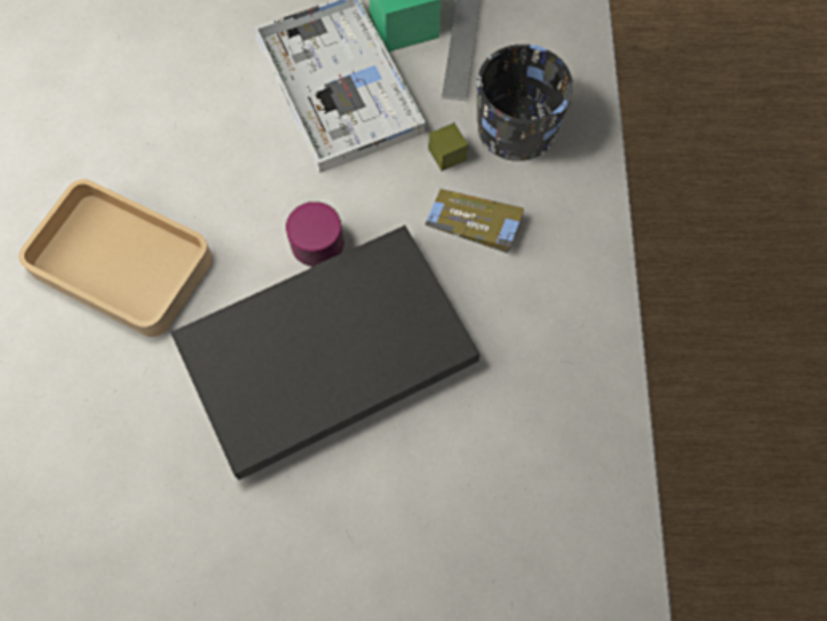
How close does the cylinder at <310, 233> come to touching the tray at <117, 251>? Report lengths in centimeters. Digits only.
7.3

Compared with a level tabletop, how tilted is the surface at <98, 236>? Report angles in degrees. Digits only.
0

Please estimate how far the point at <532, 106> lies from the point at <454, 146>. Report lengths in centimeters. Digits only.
10.6

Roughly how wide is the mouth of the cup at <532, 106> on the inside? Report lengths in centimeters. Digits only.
8.1

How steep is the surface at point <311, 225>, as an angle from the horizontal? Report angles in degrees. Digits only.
0

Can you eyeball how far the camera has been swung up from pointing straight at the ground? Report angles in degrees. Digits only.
23

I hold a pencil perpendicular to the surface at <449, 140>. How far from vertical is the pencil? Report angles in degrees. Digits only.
1

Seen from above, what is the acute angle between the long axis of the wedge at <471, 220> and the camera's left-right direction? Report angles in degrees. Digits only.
21

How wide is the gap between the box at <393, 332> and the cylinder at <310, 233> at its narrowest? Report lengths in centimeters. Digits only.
0.5

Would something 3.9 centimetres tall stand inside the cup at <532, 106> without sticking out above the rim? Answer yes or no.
Yes

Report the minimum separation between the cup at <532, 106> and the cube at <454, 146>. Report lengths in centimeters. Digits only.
2.1

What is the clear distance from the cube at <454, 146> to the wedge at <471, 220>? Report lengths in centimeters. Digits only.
1.9

